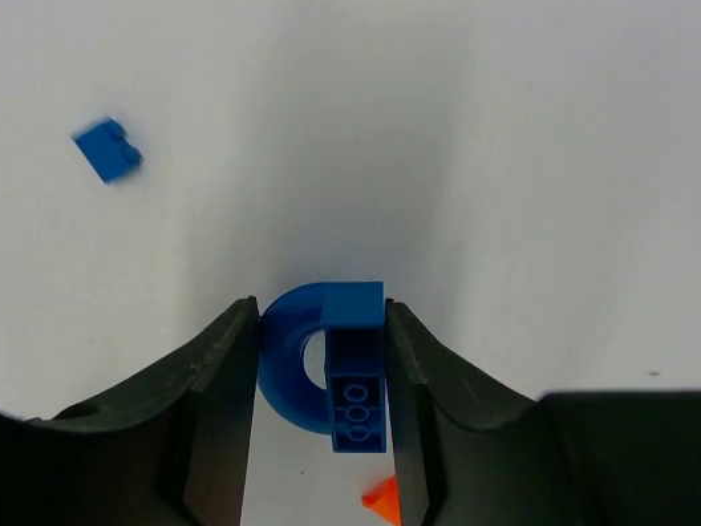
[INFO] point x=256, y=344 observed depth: 13.4cm
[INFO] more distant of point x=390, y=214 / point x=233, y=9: Point x=390, y=214
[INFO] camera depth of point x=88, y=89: 14.3cm
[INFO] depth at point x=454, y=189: 15.3cm
